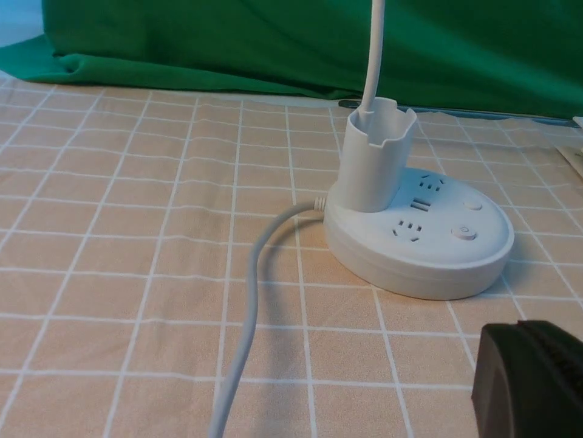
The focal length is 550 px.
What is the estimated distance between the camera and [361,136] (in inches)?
13.88

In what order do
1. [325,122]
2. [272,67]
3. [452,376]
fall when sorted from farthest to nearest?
[272,67] > [325,122] > [452,376]

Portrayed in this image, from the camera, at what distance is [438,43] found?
60.4 cm

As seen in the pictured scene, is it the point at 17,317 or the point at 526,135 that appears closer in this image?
the point at 17,317

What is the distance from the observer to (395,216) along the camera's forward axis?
0.380 m

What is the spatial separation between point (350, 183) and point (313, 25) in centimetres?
30.0

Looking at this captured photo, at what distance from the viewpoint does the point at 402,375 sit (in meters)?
0.302

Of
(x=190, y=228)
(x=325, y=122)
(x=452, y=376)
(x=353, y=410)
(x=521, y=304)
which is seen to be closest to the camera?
(x=353, y=410)

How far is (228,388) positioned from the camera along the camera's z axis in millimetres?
278

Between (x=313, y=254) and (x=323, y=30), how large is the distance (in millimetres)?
323

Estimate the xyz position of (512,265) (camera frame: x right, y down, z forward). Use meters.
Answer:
(0.163, 0.034, 0.398)

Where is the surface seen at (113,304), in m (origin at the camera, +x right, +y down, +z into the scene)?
(-0.105, 0.051, 0.329)

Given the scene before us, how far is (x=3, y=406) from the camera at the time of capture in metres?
0.266

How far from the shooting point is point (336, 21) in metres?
0.603

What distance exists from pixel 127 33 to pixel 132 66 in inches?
1.51

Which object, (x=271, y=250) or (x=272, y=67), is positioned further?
(x=272, y=67)

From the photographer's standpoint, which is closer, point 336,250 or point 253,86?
point 336,250

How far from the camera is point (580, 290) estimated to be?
38.1cm

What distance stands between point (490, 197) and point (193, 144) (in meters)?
0.273

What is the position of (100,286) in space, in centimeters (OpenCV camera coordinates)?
(-11.7, 4.2, 34.1)

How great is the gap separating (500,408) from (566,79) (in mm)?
643

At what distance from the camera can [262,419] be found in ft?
0.889

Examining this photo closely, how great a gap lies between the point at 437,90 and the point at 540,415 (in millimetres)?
591
